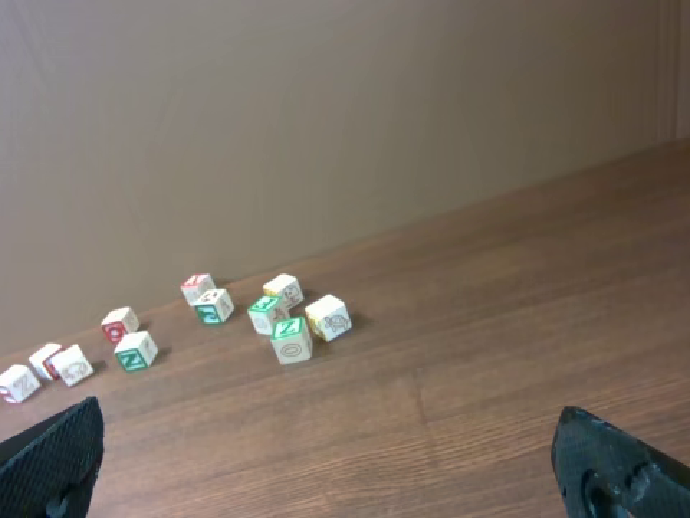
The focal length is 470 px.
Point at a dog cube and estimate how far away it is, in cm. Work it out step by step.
Pixel: (15, 383)
Edges: (6, 370), (26, 397)
Size in pixels = √((26 − 6)² + (397 − 370)²) = 34 px
Actual size ≈ 4.0 cm
Depth = focal length × actual size ÷ size in pixels = 470 × 4.0 ÷ 34 = 55.3 cm
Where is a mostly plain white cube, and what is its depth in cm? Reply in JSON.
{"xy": [69, 361], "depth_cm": 51.3}
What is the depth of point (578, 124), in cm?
59.6
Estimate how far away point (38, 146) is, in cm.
54.8
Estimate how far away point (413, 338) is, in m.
0.414
